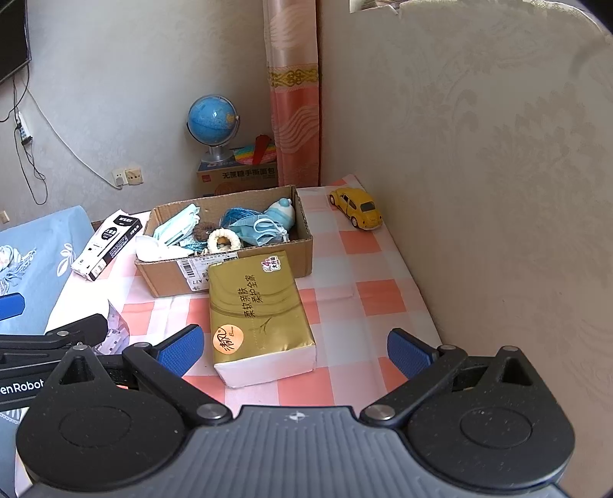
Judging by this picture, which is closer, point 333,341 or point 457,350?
point 457,350

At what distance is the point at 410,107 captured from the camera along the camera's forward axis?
317mm

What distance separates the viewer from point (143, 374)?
68 mm

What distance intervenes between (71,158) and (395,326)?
1622mm

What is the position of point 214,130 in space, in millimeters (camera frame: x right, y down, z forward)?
(-318, -506, 989)

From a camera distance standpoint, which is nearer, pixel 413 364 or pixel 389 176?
pixel 413 364

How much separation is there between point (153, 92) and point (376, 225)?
1.162 metres

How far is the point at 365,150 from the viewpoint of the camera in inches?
20.19

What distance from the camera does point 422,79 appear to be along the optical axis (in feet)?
0.885

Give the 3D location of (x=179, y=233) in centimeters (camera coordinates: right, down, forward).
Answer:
(-16.2, -3.8, 36.8)

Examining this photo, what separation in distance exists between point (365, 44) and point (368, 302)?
1.458ft

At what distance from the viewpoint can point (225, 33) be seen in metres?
0.874

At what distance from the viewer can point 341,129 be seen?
651 millimetres

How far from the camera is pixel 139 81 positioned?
3.053 ft

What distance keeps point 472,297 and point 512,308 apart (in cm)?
5.9

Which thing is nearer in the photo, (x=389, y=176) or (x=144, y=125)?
(x=389, y=176)

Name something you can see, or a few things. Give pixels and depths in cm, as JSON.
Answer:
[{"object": "yellow toy car", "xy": [356, 207], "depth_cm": 44.9}]

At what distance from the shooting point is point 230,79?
1.024 metres
